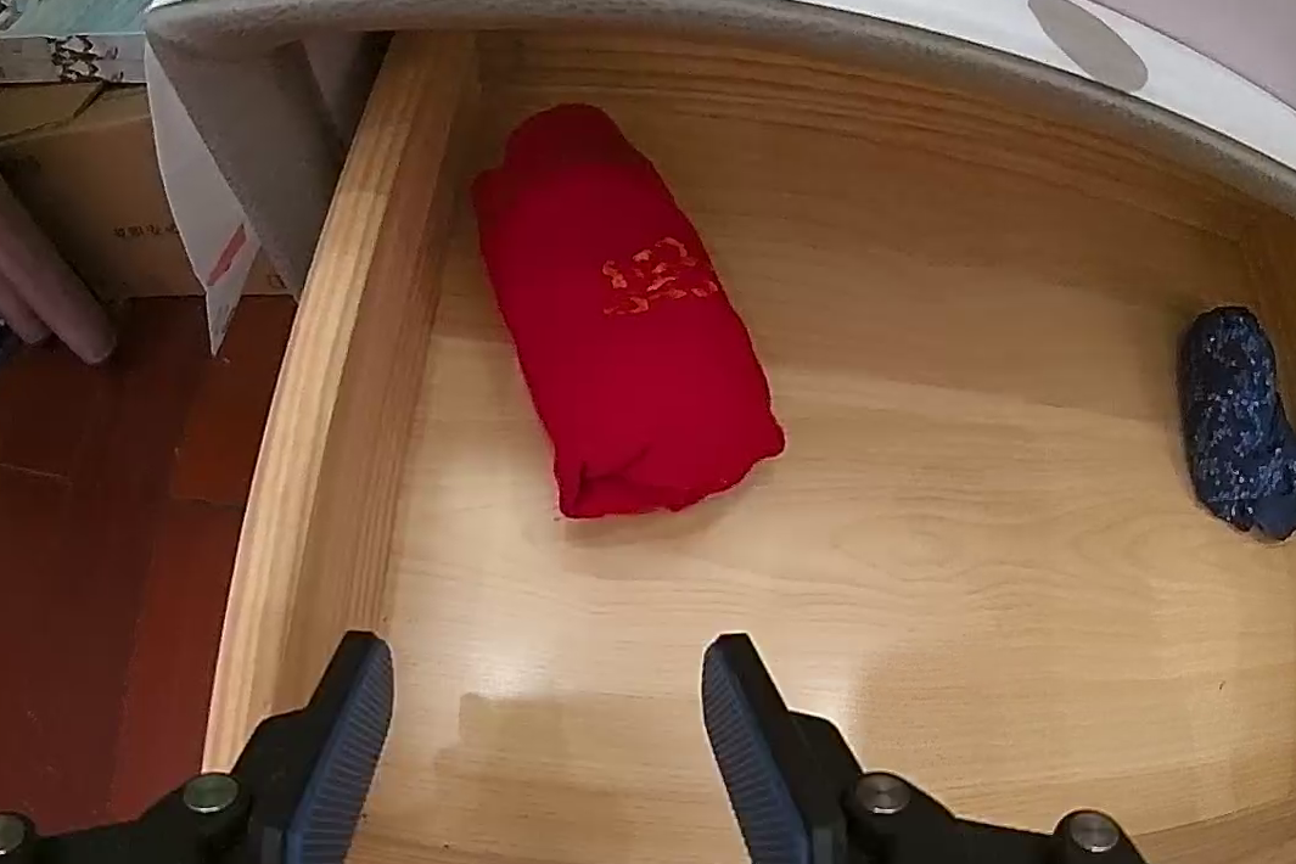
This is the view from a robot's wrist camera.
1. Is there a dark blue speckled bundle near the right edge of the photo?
Yes, a dark blue speckled bundle lies near the right edge.
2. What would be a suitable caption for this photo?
A gripper reaches over a wooden drawer holding two rolled or folded cloth items.
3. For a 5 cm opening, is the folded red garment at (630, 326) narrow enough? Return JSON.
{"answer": false}
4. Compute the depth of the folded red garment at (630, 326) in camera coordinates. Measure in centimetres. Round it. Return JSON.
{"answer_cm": 20}
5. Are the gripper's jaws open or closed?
The gripper's jaws are open, with a clear gap between them.
